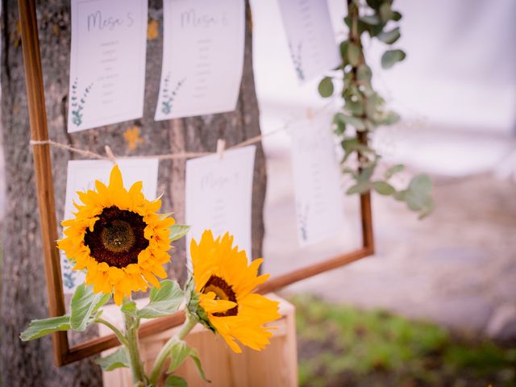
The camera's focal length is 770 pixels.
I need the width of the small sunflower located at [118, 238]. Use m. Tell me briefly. 0.120m
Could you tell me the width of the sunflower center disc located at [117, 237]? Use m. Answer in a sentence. I'd say 0.063m.
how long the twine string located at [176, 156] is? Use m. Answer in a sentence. It comes to about 0.413m.
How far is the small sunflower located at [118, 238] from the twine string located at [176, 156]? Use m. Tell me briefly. About 0.250m apart.
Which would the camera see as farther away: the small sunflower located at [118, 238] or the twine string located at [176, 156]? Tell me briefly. the twine string
